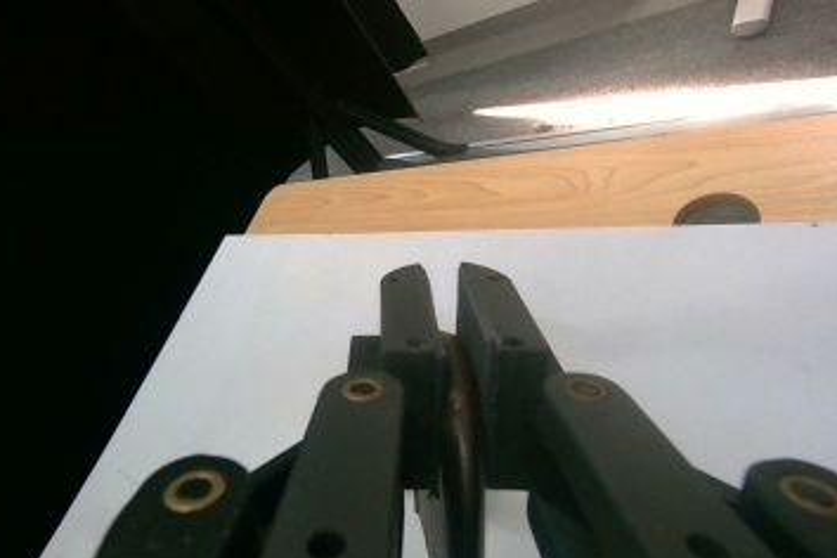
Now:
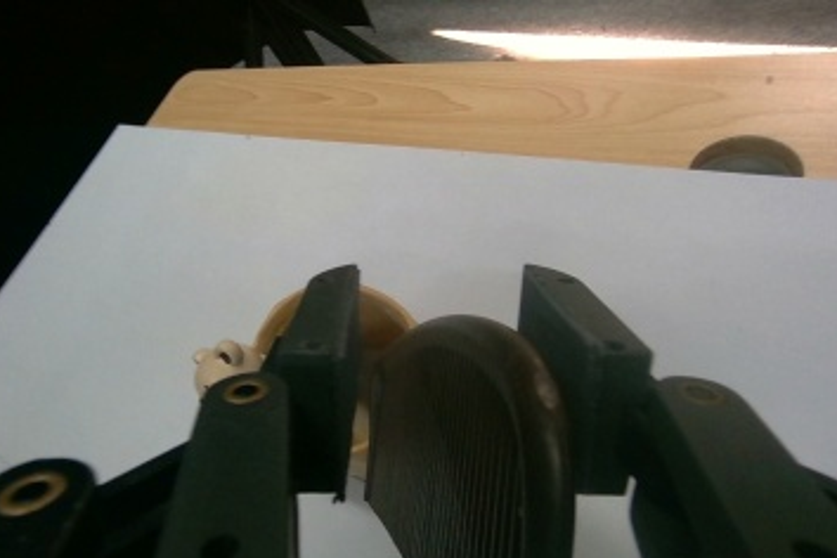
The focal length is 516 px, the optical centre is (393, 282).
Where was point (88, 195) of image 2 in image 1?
[207, 292]
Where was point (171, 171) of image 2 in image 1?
[271, 267]
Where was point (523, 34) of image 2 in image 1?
[557, 102]
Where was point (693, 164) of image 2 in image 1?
[676, 219]
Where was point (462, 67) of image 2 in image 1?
[491, 161]
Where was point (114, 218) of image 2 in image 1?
[230, 309]
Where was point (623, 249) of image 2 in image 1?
[622, 292]
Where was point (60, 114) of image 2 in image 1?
[166, 228]
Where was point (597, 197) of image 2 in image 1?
[599, 254]
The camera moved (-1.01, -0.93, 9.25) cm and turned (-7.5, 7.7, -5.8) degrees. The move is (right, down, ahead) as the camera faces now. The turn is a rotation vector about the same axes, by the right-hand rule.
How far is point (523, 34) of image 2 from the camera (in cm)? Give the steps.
Same point in image 1: (557, 102)
Lens distortion: small
Corrected for the turn = (557, 102) rotated by (7.5, -7.7, 5.8) degrees = (511, 45)
Disparity in x = 511 - 523 = -12 px
Pixels from centre = 511 - 393 = 118 px
Depth = (focal length × move right - pixels from centre × move ahead) / disparity = (516 × (-1.01) - 118 × 9.25) / (-12) = (-521.16 - 1091.5) / (-12) = -1612.66 / (-12) = 134.4 cm
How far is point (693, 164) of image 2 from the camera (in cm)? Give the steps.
Same point in image 1: (676, 219)
Lens distortion: small
Corrected for the turn = (676, 219) rotated by (7.5, -7.7, 5.8) degrees = (604, 180)
Disparity in x = 604 - 693 = -89 px
Pixels from centre = 604 - 393 = 211 px
Depth = (focal length × move right - pixels from centre × move ahead) / disparity = (516 × (-1.01) - 211 × 9.25) / (-89) = (-521.16 - 1951.75) / (-89) = -2472.91 / (-89) = 27.8 cm
